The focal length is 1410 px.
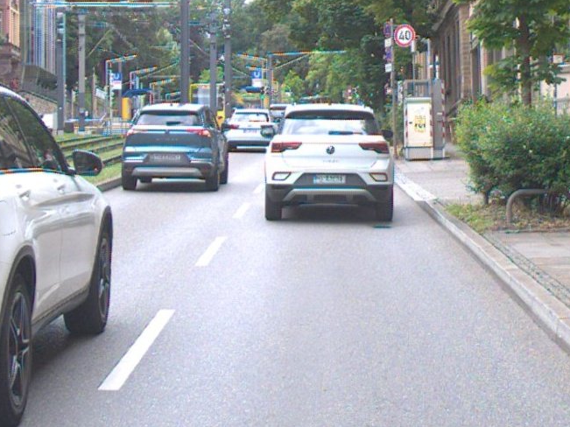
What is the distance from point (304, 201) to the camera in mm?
18527

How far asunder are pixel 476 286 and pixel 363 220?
7.25m

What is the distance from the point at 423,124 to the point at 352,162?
63.9 feet

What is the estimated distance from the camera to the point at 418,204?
73.9 ft

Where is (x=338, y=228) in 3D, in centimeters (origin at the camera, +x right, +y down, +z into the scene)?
(68, 18, 1802)

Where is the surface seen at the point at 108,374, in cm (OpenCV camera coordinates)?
(-102, 88, 831)

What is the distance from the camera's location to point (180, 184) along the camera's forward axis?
2860 centimetres

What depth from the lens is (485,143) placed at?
1651 centimetres

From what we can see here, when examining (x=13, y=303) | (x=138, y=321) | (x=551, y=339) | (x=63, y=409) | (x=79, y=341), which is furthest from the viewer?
(x=138, y=321)

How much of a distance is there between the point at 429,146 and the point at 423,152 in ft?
0.68

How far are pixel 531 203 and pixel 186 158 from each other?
1005cm

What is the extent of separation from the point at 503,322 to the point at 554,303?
0.44 metres

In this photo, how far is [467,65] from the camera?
52928 mm

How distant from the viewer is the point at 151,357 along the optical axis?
895 centimetres

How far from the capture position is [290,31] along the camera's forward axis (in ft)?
196

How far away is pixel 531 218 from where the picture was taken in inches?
621

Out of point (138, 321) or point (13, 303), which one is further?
point (138, 321)

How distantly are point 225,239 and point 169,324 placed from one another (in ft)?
21.2

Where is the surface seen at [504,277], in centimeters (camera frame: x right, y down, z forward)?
(197, 55, 1267)

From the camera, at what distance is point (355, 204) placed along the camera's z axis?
1877 cm

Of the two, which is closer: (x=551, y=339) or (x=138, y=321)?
(x=551, y=339)

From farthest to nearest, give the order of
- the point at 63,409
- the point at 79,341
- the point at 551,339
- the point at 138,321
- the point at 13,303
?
the point at 138,321
the point at 551,339
the point at 79,341
the point at 63,409
the point at 13,303
